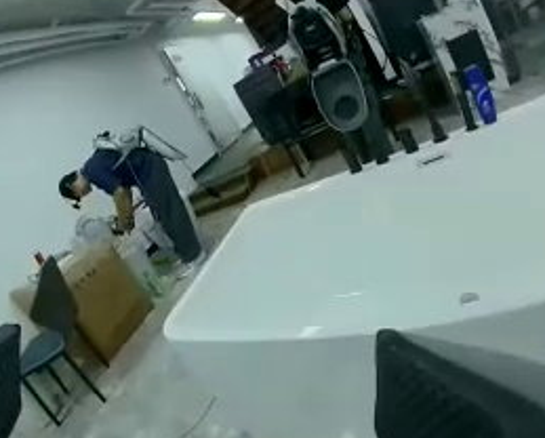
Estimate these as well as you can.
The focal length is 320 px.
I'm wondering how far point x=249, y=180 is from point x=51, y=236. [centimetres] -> about 207.8 cm
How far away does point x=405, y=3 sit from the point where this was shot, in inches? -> about 103.1 in
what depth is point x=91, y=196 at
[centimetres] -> about 276.5 cm
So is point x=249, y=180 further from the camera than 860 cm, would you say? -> no
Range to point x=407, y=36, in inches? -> about 109.1 in
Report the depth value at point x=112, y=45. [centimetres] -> about 348.2 cm
